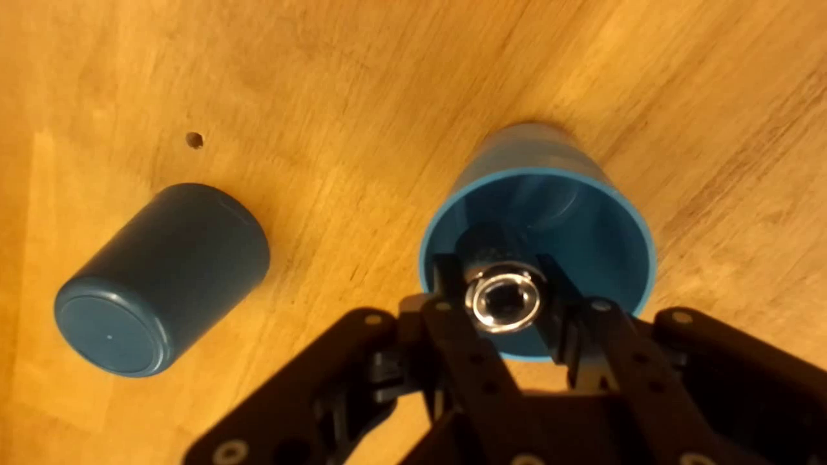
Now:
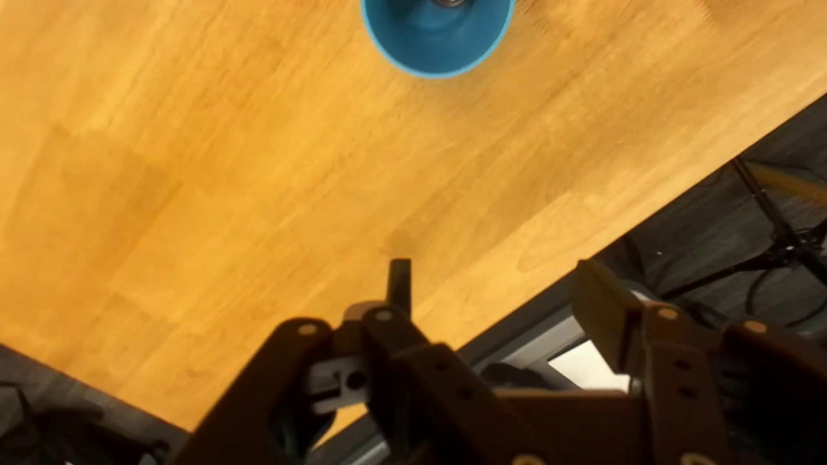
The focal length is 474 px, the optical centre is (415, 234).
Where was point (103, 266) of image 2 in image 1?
out of view
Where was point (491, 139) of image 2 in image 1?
hidden
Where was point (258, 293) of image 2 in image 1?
out of view
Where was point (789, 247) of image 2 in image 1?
out of view
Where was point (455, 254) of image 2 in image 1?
out of view
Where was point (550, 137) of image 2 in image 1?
hidden
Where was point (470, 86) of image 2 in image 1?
hidden
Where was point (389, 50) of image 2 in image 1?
hidden
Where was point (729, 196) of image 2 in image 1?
out of view
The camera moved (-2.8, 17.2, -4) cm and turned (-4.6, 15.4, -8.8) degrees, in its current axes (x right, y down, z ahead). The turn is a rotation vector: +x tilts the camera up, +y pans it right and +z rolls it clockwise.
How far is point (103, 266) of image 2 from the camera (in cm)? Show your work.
In image 1: out of view, so can't triangulate
Estimated depth: about 43.3 cm
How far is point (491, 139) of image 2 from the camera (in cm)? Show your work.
In image 1: hidden, so can't triangulate
Estimated depth: about 36.4 cm
